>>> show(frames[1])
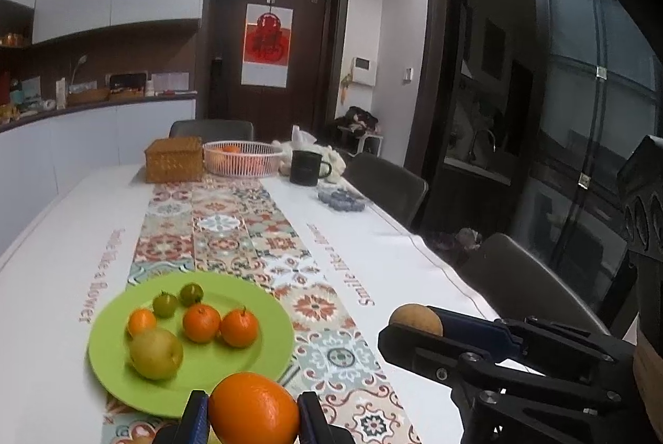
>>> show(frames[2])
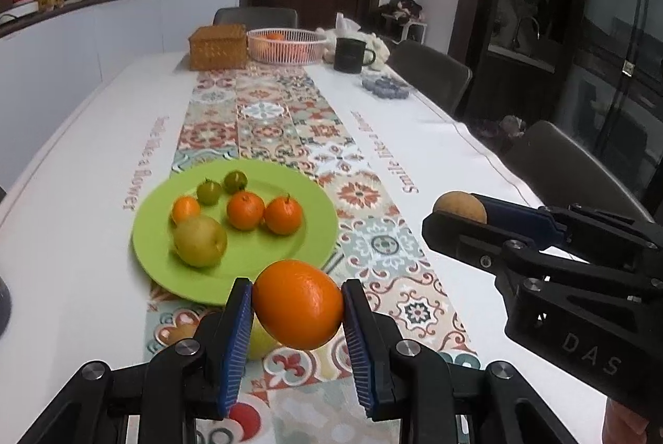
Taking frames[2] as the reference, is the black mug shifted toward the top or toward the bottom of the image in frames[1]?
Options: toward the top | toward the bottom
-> toward the bottom
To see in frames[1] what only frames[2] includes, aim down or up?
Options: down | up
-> down
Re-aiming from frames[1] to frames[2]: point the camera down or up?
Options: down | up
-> down
